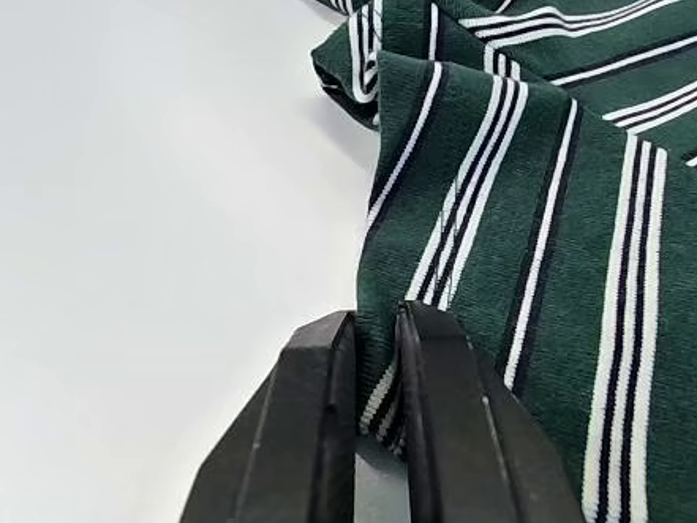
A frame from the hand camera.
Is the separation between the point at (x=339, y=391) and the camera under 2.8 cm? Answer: no
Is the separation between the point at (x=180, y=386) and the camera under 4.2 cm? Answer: no
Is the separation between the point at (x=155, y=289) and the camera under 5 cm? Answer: no
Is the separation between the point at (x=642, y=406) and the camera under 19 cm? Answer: yes
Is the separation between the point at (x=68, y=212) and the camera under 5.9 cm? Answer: no
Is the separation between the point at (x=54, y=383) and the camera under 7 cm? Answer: no
